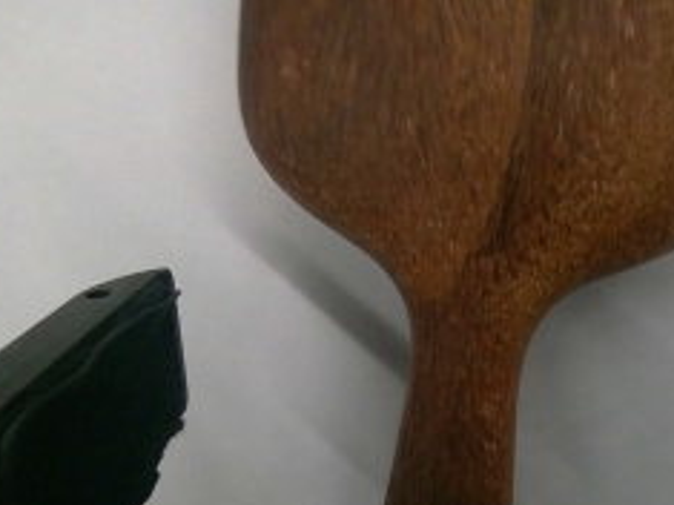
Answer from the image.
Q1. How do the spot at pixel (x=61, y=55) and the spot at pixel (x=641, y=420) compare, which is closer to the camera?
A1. The spot at pixel (x=641, y=420) is nearer.

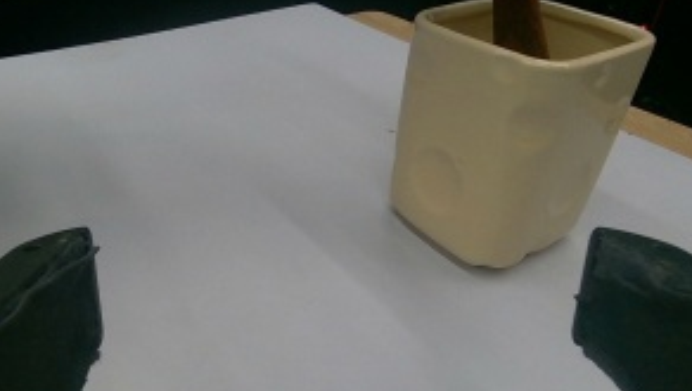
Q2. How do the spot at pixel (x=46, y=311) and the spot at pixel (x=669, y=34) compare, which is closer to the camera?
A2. The spot at pixel (x=46, y=311) is nearer.

